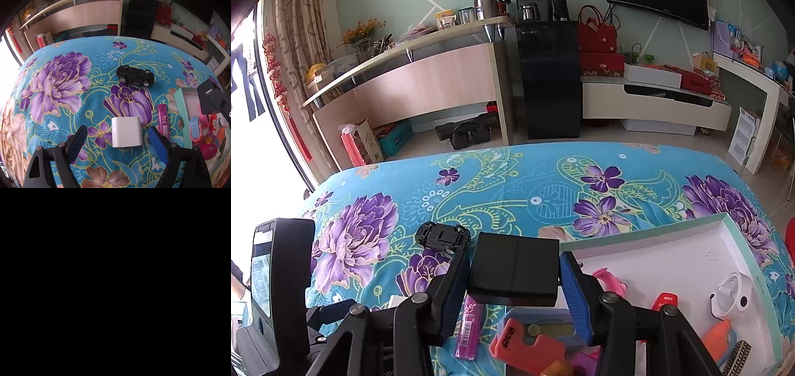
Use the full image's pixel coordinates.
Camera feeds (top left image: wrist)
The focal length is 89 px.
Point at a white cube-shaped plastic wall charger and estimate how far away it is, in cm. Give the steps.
Position in the image: (126, 132)
Opposite edges: (111, 132), (141, 131)
Span in the image = sqrt((141 - 111)**2 + (132 - 131)**2) = 30 px
Real span ~ 4.1 cm
Depth = focal length * real span / span in the image = 89 * 4.1 / 30 = 12.2 cm
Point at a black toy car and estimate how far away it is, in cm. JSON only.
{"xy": [135, 75], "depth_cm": 15.7}
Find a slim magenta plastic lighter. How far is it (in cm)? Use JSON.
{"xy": [164, 121], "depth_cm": 13.5}
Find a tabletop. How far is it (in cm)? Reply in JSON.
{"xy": [60, 109], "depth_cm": 14.0}
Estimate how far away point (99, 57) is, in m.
0.200
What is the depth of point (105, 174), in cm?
10.0
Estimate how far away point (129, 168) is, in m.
0.106
